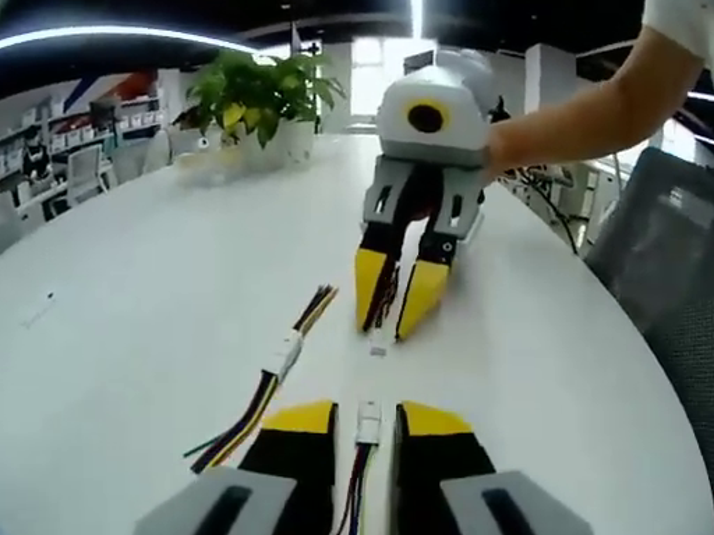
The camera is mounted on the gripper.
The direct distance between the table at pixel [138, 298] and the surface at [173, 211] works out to 27.1 cm.
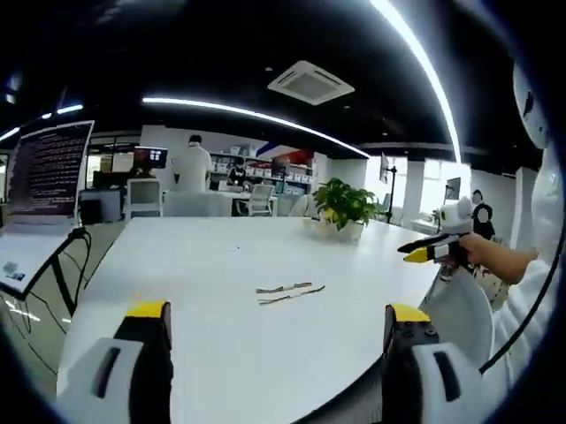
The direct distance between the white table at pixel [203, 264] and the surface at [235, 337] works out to 30.5 cm.
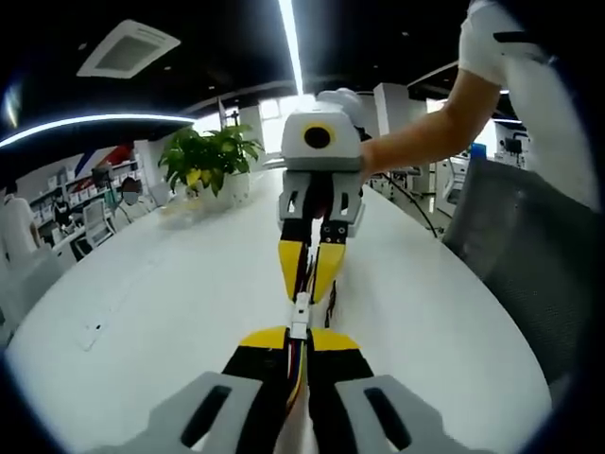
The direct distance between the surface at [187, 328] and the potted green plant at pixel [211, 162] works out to 51.7 cm.
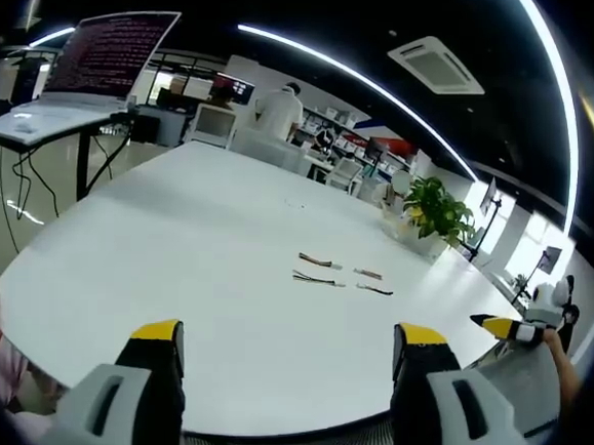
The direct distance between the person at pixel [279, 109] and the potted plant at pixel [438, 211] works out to 218.5 cm.
